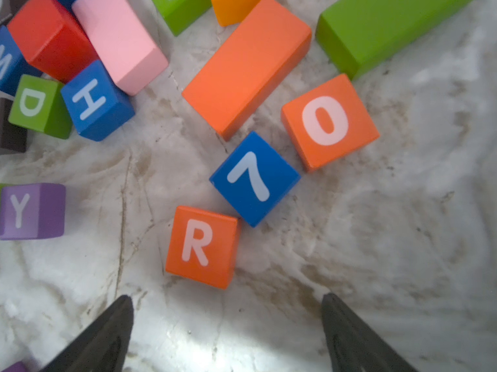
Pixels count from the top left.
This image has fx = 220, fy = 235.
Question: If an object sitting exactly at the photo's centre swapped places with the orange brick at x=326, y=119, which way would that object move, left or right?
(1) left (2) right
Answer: 2

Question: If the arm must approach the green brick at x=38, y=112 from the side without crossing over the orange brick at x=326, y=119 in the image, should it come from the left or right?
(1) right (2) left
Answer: 2

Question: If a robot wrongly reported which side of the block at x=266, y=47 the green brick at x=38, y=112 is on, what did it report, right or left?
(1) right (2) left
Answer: 1

